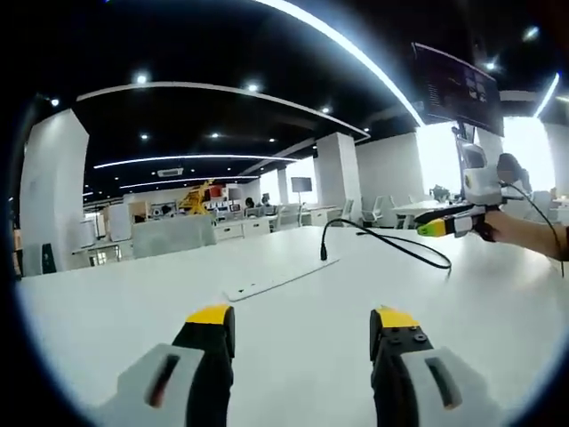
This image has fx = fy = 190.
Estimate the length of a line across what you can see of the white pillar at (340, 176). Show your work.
Actual size ≈ 95.9 cm
Opposite edges: (319, 179), (358, 175)
Size in pixels = √((358 - 319)² + (179 - 175)²) = 39 px
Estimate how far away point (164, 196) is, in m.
5.08
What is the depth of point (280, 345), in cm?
18.0
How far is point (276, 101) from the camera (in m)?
2.82
